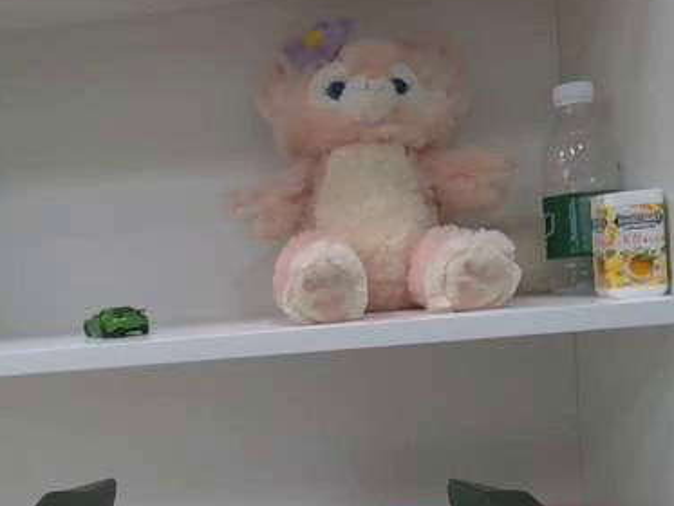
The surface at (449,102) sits 68.0 centimeters from the camera.
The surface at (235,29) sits 76.1 centimeters from the camera.
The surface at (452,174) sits 65.4 centimeters from the camera.
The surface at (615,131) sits 64.8 centimeters from the camera.
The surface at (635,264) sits 56.3 centimeters from the camera.
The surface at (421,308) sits 61.4 centimeters from the camera.
